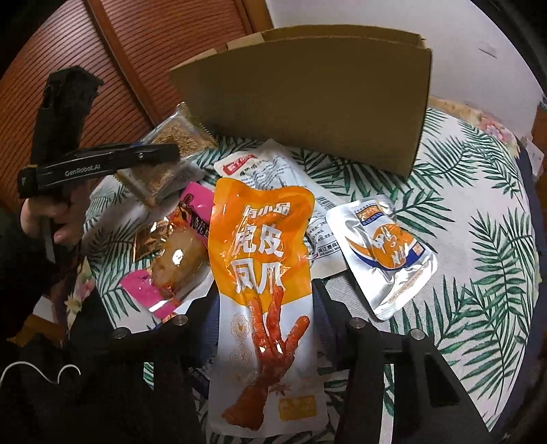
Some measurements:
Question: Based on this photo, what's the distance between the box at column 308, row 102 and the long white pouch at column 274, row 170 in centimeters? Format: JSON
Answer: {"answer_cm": 7.1}

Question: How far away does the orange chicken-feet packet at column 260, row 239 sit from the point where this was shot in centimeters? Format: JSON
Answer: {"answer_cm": 12.0}

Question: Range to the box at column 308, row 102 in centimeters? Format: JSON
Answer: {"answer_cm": 16.1}

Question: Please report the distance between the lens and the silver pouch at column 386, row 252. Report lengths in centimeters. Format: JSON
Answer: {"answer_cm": 12.3}

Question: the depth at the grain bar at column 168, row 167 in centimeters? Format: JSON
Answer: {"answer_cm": 18.7}

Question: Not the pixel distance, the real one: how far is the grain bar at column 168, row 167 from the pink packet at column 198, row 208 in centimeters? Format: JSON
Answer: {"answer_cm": 6.5}

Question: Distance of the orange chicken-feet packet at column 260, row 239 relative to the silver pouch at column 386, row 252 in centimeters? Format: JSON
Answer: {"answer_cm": 8.4}

